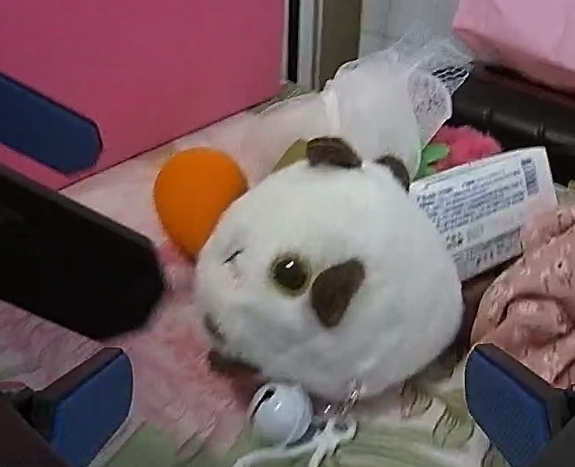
**Question:** Which lies at the greater depth: point (302,294) or point (219,172)?
a: point (219,172) b: point (302,294)
**Answer:** a

**Question:** When you look at this picture and think about how far things are from the camera, which would you say is nearer, point (142,334) or point (30,214)?
a: point (142,334) b: point (30,214)
**Answer:** b

**Question:** Next: depth of point (188,117) minus depth of point (442,438).
a: 17 cm b: 24 cm c: 9 cm d: 12 cm
**Answer:** a

